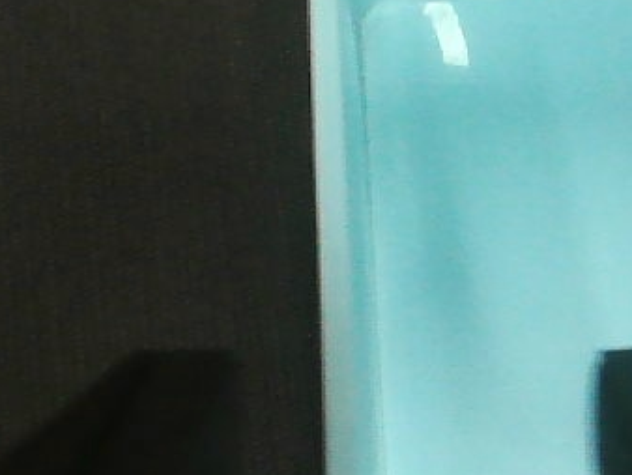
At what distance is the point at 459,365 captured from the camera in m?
0.22

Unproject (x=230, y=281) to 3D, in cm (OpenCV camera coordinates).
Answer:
(-2.0, 1.0, 22.9)

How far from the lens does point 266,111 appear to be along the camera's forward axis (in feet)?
0.77

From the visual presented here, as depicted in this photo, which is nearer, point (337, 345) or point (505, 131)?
point (337, 345)

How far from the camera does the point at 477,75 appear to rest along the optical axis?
0.761 feet

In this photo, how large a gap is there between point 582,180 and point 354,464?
0.11 m

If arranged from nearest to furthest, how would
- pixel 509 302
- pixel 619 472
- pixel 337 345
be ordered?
1. pixel 619 472
2. pixel 337 345
3. pixel 509 302

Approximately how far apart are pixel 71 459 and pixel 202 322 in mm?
143

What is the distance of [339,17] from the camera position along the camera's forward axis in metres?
0.14

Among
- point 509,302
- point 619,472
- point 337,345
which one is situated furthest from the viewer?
point 509,302

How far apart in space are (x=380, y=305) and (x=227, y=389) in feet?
0.42

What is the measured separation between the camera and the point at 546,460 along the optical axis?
8.67 inches

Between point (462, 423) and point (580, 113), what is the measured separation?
3.23 inches

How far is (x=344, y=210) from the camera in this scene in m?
0.14

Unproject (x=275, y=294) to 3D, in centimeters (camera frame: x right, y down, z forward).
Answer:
(-1.0, 1.4, 22.9)

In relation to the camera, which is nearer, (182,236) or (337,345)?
(337,345)

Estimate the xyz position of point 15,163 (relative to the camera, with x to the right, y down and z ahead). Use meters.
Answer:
(-0.072, -0.018, 0.233)

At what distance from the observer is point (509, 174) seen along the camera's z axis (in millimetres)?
228

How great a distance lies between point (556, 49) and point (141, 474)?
0.589 ft

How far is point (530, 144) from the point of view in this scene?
22.8 cm

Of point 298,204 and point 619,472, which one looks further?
point 298,204

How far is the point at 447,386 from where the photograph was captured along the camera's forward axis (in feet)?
0.73

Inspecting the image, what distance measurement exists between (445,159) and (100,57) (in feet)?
0.30
